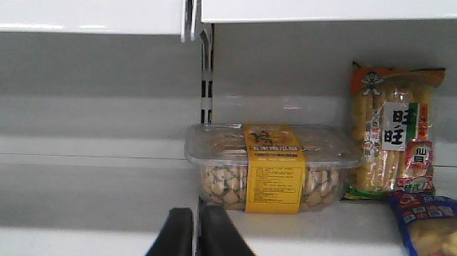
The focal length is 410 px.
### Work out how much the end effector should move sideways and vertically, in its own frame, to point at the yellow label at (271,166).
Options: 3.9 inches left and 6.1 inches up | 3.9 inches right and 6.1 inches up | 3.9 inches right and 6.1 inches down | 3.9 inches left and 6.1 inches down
3.9 inches right and 6.1 inches down

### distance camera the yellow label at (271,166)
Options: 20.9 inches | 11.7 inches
20.9 inches

